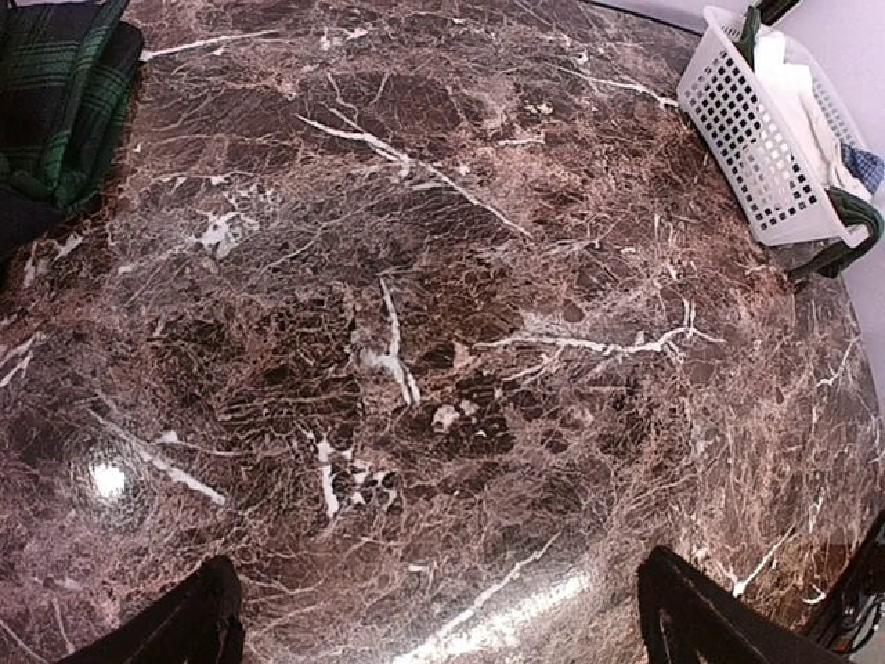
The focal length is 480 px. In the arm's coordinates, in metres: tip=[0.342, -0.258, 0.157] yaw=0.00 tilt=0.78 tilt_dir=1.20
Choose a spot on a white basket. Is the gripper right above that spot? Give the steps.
White basket: pixel (781, 197)
Where the gripper would land: (342, 523)
Error right in the picture ≈ 0.368 m
Error up in the picture ≈ 0.243 m
Picture right, in the arm's axes = (cos(yaw), sin(yaw)) = (cos(0.00), sin(0.00)) = (1.000, 0.000)
Picture up, in the arm's axes = (-sin(yaw), cos(yaw)) = (0.000, 1.000)
Move = error right * picture right + error up * picture up = 0.368 * (1.000, 0.000) + 0.243 * (0.000, 1.000) = (0.368, 0.243) m
Goal = tip + move = (0.342, -0.258) + (0.368, 0.243) = (0.710, -0.015) m
Length of the move = sqrt(0.368^2 + 0.243^2) = 0.441 m
Lined up (within 0.02 m)? 0.441 >= 0.02, so no
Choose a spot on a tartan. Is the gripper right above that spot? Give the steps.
Tartan: pixel (69, 56)
Where the gripper would land: (342, 523)
Error right in the picture ≈ -0.193 m
Error up in the picture ≈ 0.241 m
Picture right, in the arm's axes = (cos(yaw), sin(yaw)) = (cos(0.00), sin(0.00)) = (1.000, 0.000)
Picture up, in the arm's axes = (-sin(yaw), cos(yaw)) = (0.000, 1.000)
Move = error right * picture right + error up * picture up = -0.193 * (1.000, 0.000) + 0.241 * (0.000, 1.000) = (-0.193, 0.241) m
Goal = tip + move = (0.342, -0.258) + (-0.193, 0.241) = (0.149, -0.017) m
Length of the move = sqrt((-0.193)^2 + 0.241^2) = 0.309 m
Lined up (within 0.02 m)? 0.309 >= 0.02, so no
